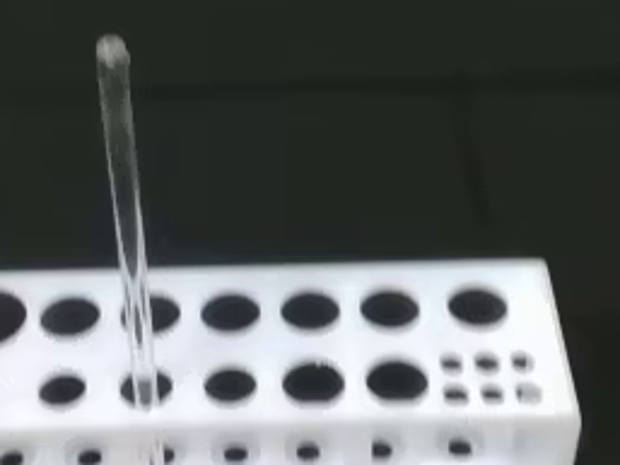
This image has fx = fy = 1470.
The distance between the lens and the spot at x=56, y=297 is 0.533 metres.
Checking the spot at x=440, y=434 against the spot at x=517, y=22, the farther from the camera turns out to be the spot at x=517, y=22.
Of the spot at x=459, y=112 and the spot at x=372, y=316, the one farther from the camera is the spot at x=459, y=112.
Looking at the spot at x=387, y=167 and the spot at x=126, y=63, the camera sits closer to the spot at x=126, y=63.
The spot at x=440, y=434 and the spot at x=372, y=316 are 0.058 metres apart.
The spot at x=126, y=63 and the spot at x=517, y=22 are 0.437 metres apart.
